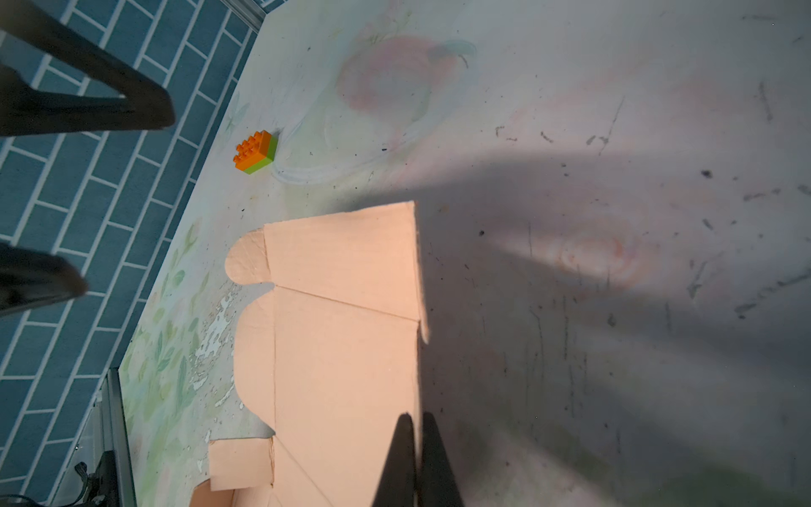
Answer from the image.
The estimate for the length of the small orange-and-green toy brick near column 257, row 148 is seven centimetres.
From the camera's viewpoint, the farther of the cardboard near column 327, row 336 and the small orange-and-green toy brick near column 257, row 148 is the small orange-and-green toy brick.
The real-world distance between the cardboard near column 327, row 336 and the small orange-and-green toy brick near column 257, row 148 is approximately thirty-one centimetres.
